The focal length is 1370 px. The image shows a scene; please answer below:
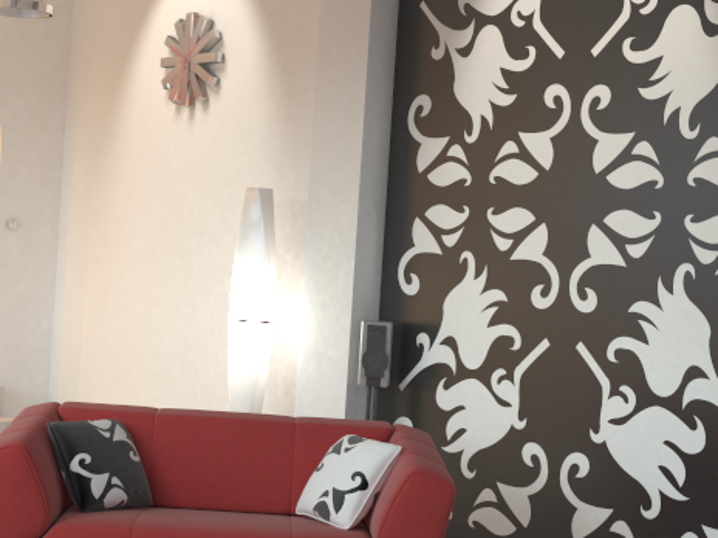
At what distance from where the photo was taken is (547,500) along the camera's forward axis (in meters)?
6.45

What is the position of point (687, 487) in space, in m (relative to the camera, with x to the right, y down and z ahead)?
(1.39, 0.93, 5.92)

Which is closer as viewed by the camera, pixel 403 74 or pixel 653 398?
pixel 653 398

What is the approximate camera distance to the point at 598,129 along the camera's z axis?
20.7ft

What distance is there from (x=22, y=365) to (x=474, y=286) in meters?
4.04

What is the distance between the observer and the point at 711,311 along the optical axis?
5.87 m

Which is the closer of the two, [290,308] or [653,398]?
[653,398]

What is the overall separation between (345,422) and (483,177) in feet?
5.24

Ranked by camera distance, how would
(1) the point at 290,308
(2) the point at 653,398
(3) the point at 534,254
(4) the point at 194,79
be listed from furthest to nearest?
(4) the point at 194,79 > (1) the point at 290,308 > (3) the point at 534,254 > (2) the point at 653,398

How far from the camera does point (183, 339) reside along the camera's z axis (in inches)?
337

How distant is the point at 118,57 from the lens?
9209 mm

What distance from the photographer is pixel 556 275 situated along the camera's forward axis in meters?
6.46

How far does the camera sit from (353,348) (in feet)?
23.6

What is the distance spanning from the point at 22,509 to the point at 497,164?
2.94 m

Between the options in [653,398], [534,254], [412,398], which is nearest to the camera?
[653,398]

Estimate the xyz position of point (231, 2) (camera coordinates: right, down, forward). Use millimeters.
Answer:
(-779, -1627, 8323)

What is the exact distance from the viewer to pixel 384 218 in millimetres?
7291

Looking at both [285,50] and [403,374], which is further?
[285,50]

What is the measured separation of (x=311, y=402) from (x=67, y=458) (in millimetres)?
2221

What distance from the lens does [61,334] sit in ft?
31.5

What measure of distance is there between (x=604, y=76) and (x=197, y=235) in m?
3.11

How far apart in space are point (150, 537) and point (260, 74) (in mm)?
3737

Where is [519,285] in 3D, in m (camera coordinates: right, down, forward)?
(0.76, 0.08, 6.62)
